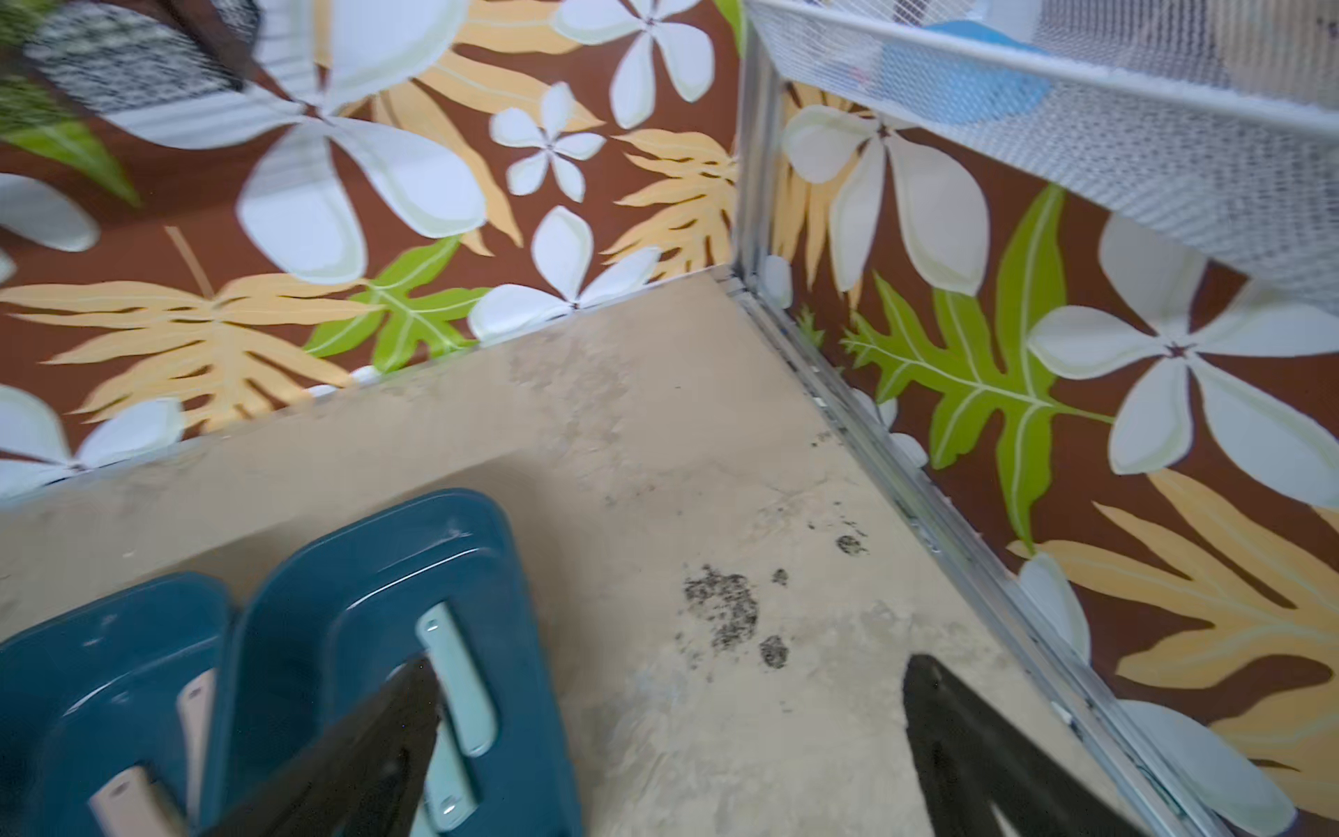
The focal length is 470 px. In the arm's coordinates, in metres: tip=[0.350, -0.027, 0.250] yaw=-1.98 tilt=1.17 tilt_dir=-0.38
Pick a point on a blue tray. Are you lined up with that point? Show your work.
Blue tray: at (323, 637)
Where the gripper would land, going straight down: (696, 794)
Offset right in the picture ≈ -0.252 m
Offset up in the picture ≈ 0.078 m
Picture right, in the arm's axes = (cos(yaw), sin(yaw)) = (cos(-1.98), sin(-1.98)) = (-0.398, -0.917)
Picture up, in the arm's axes = (-sin(yaw), cos(yaw)) = (0.917, -0.398)
Move = offset right * picture right + offset up * picture up = -0.252 * (-0.398, -0.917) + 0.078 * (0.917, -0.398) = (0.172, 0.200) m
Goal = tip + move = (0.350, -0.027) + (0.172, 0.200) = (0.522, 0.173) m
Distance to move = sqrt(0.172^2 + 0.200^2) = 0.264 m
Lined up (within 0.02 m)? 0.264 >= 0.02, so no
